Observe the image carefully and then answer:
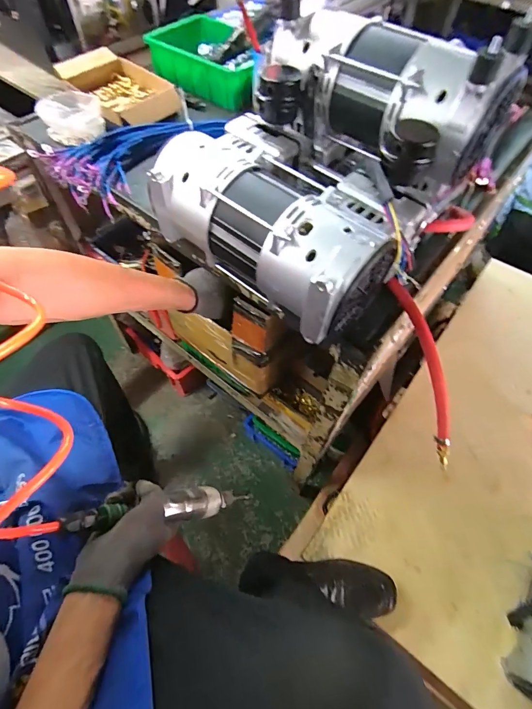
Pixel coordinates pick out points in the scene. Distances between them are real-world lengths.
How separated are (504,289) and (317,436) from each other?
2.732 ft

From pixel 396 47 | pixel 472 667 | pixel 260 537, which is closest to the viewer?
pixel 396 47

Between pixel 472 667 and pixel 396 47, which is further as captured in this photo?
pixel 472 667

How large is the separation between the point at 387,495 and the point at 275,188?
23.70 inches

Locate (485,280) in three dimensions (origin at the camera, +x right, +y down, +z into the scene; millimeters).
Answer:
(664, -225, 1090)

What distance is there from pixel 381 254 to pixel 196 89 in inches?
25.62

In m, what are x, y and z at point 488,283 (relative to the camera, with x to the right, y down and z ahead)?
(0.670, -0.215, 1.088)

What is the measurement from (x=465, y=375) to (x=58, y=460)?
0.864 meters

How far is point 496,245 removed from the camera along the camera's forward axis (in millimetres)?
1328

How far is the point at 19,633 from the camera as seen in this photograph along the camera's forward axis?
1.134 ft

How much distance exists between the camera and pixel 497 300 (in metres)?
1.054

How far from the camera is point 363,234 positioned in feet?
1.199

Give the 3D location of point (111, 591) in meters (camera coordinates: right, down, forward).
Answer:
(-0.145, 0.222, 0.338)

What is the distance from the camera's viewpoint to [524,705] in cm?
57.7

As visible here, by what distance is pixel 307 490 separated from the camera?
1071mm

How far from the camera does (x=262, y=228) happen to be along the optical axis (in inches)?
14.91

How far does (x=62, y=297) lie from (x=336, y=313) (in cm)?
29.6

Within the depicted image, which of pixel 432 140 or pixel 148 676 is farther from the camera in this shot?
pixel 432 140

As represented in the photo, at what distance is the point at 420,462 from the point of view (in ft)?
2.354

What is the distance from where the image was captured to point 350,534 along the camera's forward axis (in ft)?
2.261

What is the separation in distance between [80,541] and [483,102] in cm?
65.7

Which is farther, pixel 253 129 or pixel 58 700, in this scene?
pixel 253 129

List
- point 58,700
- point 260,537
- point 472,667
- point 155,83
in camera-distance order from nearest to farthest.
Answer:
point 58,700, point 472,667, point 155,83, point 260,537
